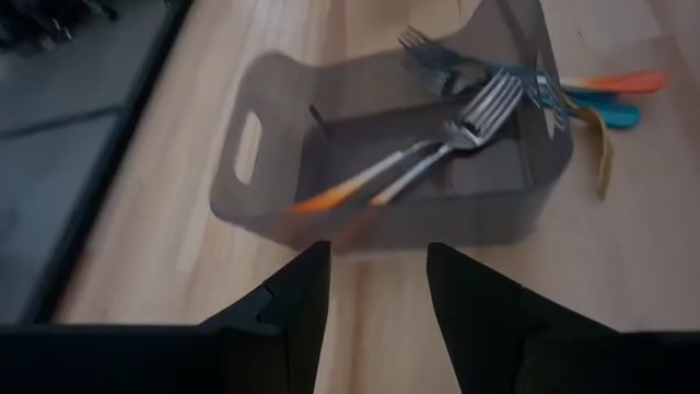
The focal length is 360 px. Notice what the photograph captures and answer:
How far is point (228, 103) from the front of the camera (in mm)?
395

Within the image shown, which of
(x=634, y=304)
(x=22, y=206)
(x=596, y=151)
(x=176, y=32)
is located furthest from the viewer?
(x=22, y=206)

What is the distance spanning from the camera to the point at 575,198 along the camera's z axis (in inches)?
8.65

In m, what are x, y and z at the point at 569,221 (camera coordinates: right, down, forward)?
(0.133, 0.013, 0.215)

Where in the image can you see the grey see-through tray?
[263,197]

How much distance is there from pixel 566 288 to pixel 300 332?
18.8cm

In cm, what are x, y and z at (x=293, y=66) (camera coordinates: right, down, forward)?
(-4.6, -10.5, 27.5)

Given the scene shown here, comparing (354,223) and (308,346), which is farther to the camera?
(354,223)

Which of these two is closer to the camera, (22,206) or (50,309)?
(50,309)

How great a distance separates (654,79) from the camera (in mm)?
219

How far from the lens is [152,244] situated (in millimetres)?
336

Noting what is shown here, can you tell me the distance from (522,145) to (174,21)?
0.516 metres

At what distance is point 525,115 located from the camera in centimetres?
25.7

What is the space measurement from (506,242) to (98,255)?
38.0cm

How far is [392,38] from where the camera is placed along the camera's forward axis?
34.7cm

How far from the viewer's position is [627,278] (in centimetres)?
19.2

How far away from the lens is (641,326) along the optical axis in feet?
0.591

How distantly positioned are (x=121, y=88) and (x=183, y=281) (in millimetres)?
2696
